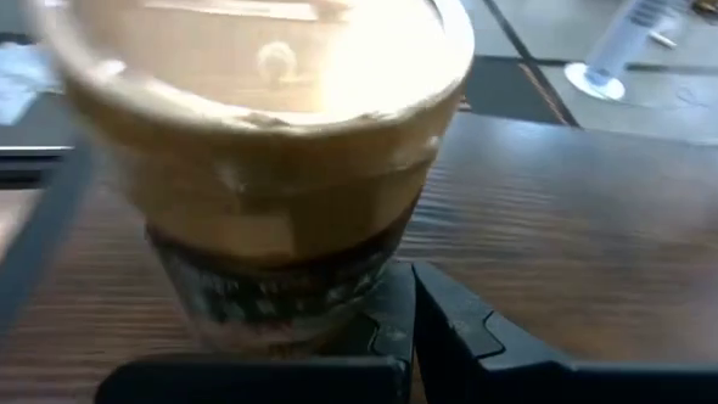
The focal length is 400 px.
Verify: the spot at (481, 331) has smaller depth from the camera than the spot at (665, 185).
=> Yes.
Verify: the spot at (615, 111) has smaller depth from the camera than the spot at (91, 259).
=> No.
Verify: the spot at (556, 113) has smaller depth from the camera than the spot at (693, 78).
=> Yes.
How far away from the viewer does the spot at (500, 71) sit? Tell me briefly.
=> Seen from the camera, the spot at (500, 71) lies at a depth of 2.04 meters.
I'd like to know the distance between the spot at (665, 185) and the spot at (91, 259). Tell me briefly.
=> The estimated distance from the spot at (91, 259) to the spot at (665, 185) is 0.28 meters.
